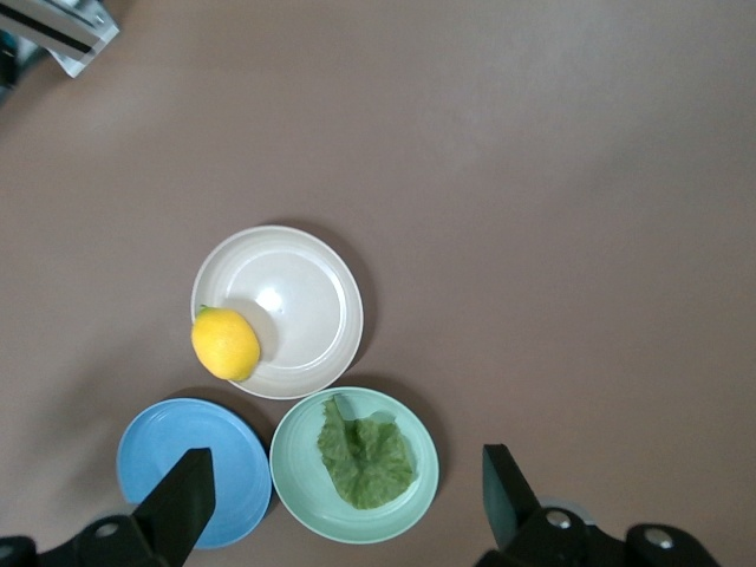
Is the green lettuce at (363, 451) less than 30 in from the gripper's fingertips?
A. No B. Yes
B. Yes
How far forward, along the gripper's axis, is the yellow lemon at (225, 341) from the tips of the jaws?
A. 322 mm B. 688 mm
A. 322 mm
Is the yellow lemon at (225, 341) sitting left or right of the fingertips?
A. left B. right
A. left
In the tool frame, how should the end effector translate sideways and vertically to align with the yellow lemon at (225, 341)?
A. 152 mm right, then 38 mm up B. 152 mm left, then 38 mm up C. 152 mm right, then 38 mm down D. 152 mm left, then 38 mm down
D. 152 mm left, then 38 mm down
